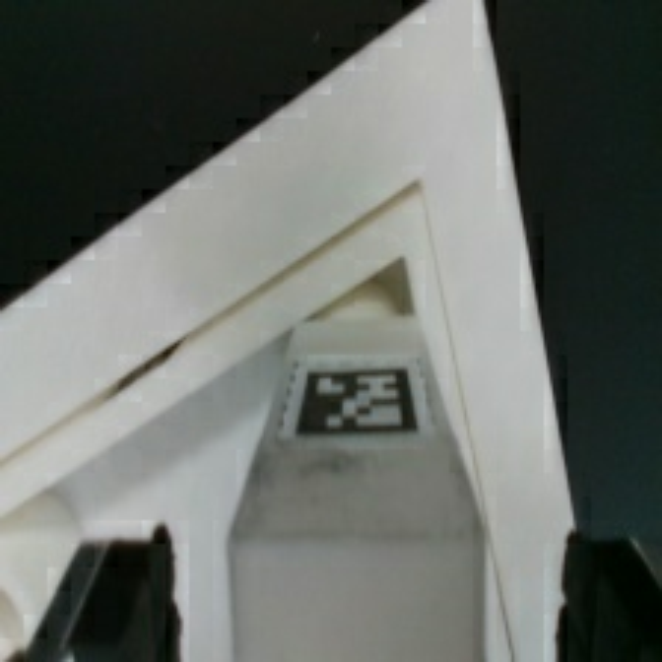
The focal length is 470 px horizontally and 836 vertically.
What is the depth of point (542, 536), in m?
0.12
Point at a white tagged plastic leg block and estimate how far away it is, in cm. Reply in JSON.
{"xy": [356, 536], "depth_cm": 5.7}
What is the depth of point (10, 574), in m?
0.13
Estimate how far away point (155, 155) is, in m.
0.14
